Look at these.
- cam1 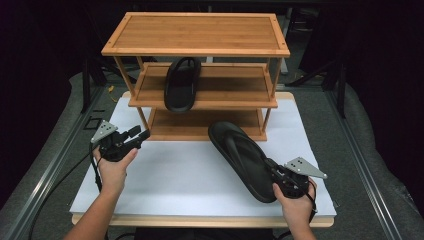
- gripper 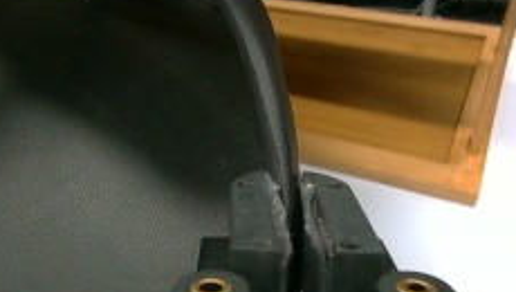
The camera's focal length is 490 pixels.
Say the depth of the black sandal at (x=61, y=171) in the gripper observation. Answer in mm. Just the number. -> 169
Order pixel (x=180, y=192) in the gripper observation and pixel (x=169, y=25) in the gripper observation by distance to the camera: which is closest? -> pixel (x=180, y=192) in the gripper observation
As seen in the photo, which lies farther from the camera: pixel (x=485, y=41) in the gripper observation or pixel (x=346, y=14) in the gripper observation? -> pixel (x=346, y=14) in the gripper observation
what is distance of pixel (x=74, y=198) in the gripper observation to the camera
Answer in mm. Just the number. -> 164
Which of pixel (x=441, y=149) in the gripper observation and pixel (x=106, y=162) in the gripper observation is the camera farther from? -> pixel (x=441, y=149) in the gripper observation
